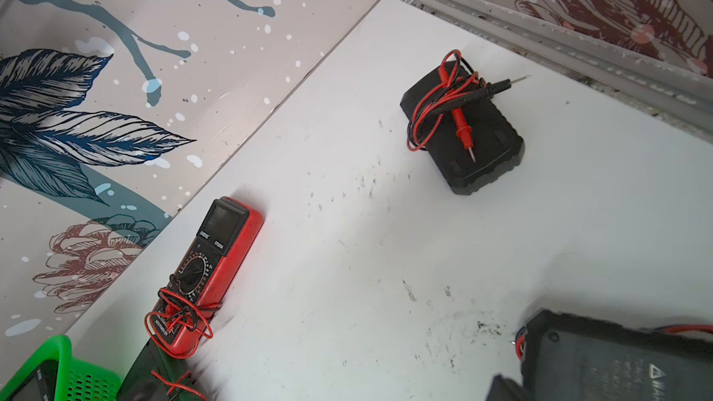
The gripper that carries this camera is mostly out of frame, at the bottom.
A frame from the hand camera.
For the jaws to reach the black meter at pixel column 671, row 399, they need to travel 165 millimeters to the right, 61 millimeters down and 42 millimeters forward.
